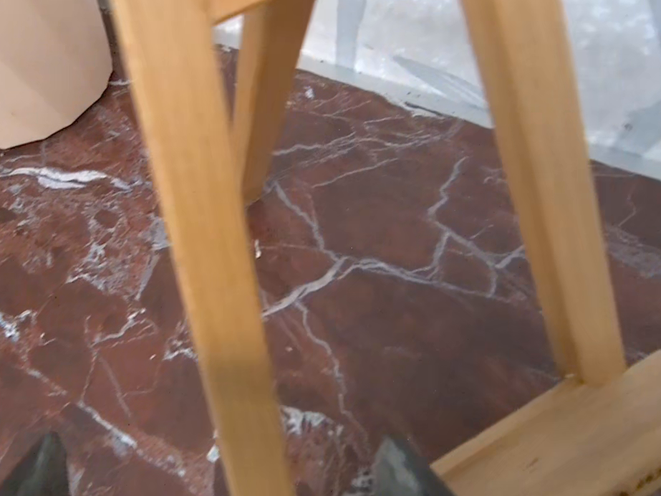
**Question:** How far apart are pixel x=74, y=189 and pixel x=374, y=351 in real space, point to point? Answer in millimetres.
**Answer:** 240 millimetres

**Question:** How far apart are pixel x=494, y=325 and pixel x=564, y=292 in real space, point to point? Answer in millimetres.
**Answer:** 98 millimetres

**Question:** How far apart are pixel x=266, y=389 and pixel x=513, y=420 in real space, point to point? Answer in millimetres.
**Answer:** 110 millimetres

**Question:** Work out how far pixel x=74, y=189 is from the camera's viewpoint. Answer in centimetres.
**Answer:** 33 centimetres

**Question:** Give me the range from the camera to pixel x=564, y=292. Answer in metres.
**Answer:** 0.19 metres

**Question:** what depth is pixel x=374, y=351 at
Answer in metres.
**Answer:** 0.27 metres

